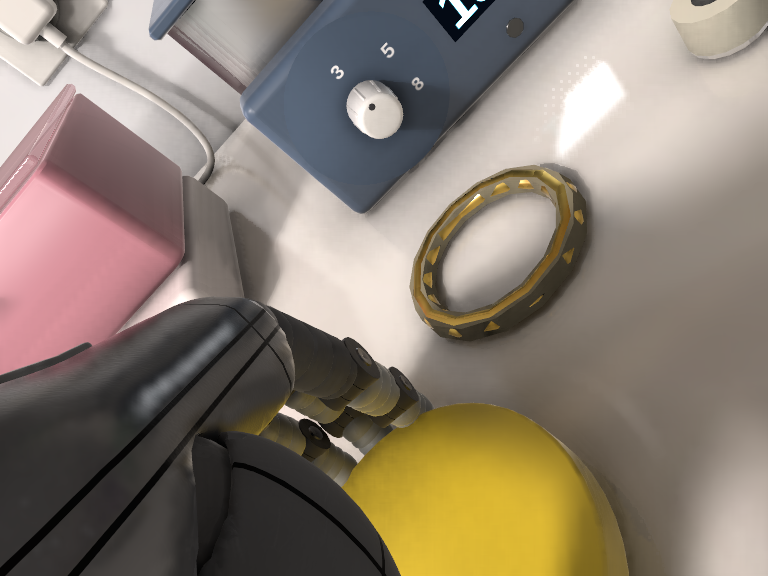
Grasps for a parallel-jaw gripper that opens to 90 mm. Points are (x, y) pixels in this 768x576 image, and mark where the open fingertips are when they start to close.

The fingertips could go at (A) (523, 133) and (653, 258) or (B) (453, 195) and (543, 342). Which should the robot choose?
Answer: B

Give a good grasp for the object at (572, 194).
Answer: [[405, 342], [594, 153]]

